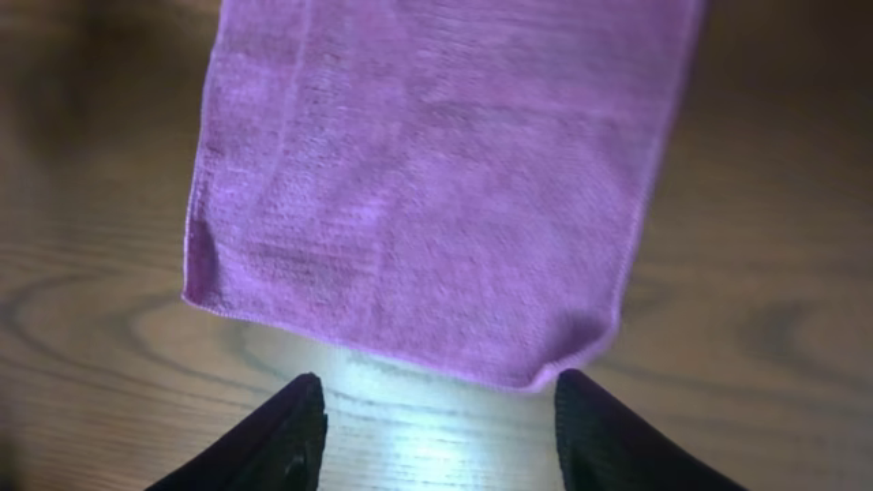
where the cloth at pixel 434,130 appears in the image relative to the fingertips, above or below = above
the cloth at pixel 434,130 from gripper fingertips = 206 mm
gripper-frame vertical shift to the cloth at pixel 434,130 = up: 21 mm
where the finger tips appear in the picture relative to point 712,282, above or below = below
